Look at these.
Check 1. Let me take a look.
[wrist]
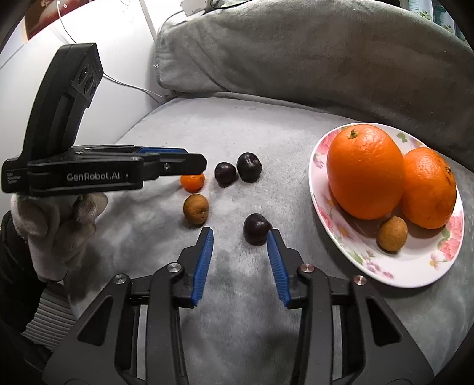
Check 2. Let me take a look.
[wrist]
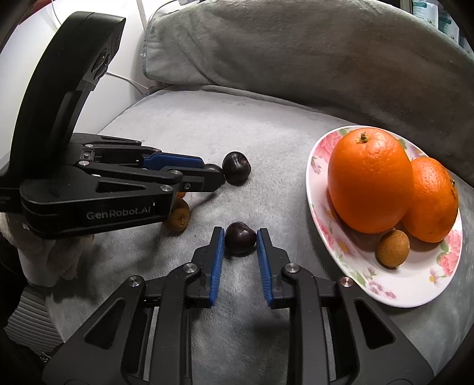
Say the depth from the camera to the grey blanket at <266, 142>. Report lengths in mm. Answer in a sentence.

The distance from the camera to the grey blanket at <266, 142> is 201 millimetres.

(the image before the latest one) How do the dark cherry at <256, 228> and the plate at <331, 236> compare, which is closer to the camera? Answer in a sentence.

Of the dark cherry at <256, 228> and the plate at <331, 236>, the camera is closer to the plate.

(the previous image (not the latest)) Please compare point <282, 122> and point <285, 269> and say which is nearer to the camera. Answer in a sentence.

Of point <282, 122> and point <285, 269>, nearest the camera position is point <285, 269>.

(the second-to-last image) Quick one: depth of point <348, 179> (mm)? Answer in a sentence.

The camera is separated from point <348, 179> by 100 millimetres.

